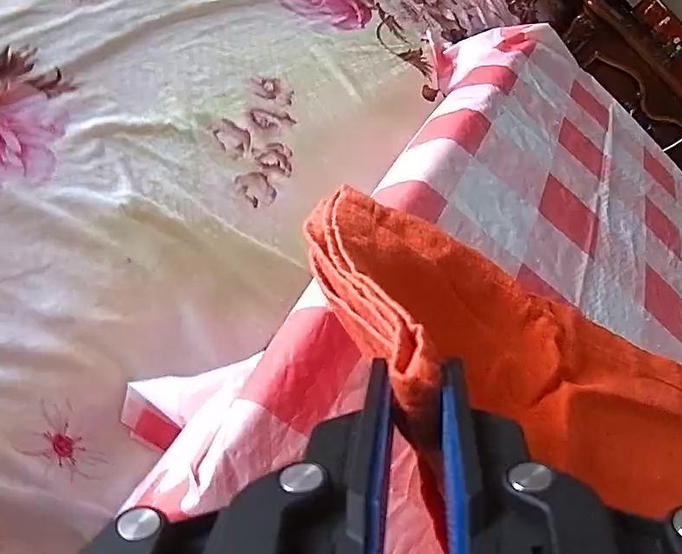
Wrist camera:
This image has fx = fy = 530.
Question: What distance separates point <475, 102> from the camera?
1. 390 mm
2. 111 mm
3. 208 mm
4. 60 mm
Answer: 1

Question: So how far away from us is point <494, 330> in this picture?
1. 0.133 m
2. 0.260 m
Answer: 2

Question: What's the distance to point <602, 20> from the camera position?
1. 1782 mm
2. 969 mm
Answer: 2

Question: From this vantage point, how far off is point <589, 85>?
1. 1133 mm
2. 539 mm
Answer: 2

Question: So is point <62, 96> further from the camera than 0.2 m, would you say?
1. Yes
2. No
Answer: 1

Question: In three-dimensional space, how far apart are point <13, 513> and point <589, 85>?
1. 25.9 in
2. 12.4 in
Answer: 1

